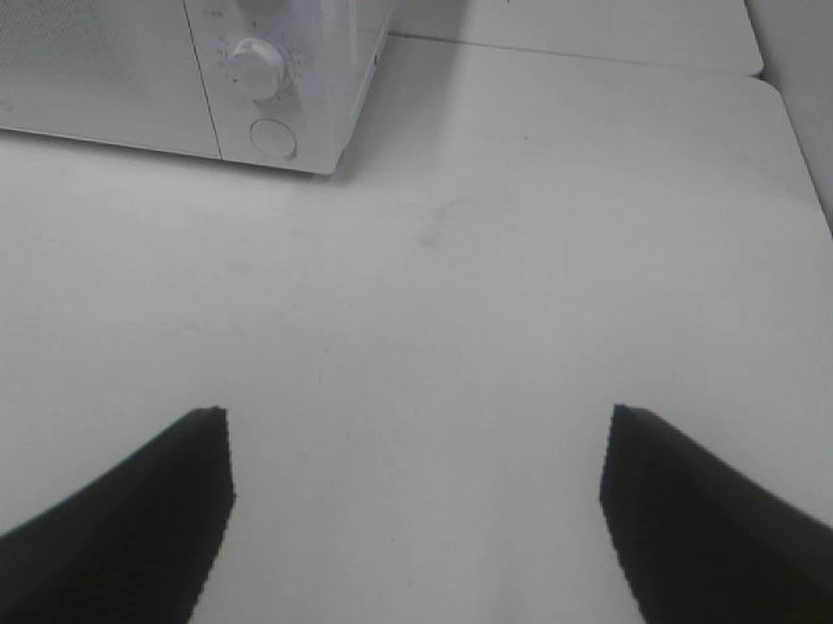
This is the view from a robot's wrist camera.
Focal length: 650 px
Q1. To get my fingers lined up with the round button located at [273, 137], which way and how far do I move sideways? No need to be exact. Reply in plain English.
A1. Taken left-right from the claw, the round button located at [273, 137] is located 10cm to the left.

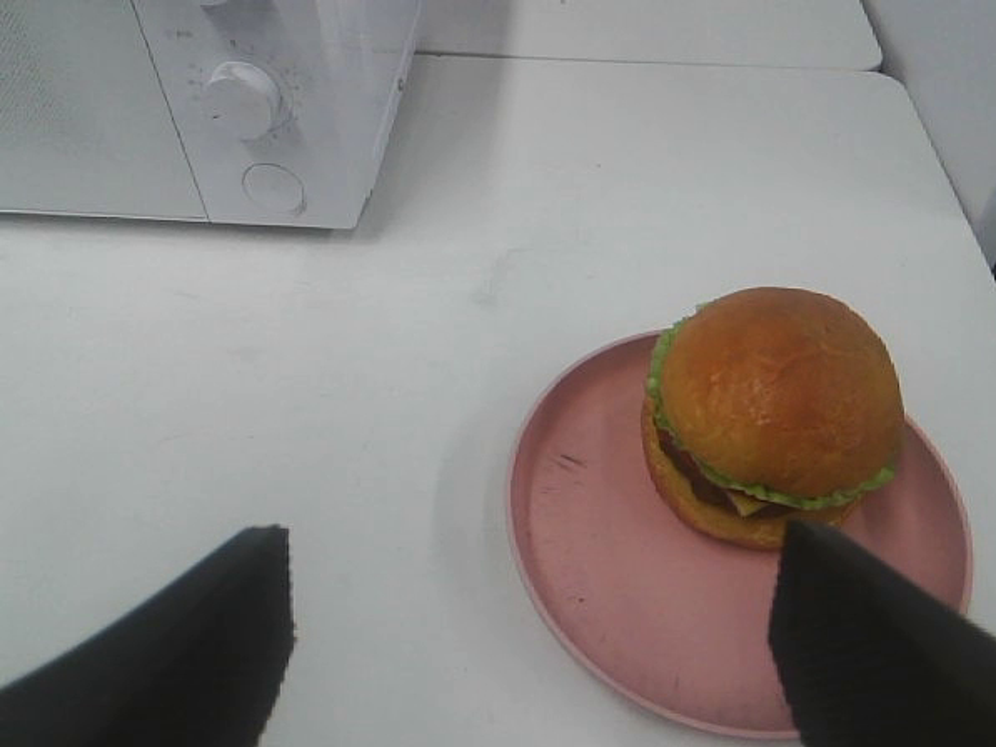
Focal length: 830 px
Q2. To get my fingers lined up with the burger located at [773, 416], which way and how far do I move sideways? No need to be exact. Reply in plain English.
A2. Taken left-right from the claw, the burger located at [773, 416] is located 9cm to the right.

